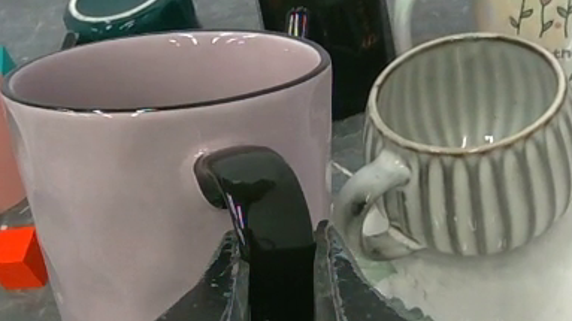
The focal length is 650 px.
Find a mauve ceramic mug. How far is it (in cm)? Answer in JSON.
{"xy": [171, 123], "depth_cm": 14.0}
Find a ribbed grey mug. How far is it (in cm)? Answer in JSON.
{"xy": [469, 175], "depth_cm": 26.2}
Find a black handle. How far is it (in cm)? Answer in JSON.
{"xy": [250, 182], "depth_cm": 13.3}
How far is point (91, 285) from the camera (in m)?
0.16
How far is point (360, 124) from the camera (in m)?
0.41
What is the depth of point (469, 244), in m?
0.28
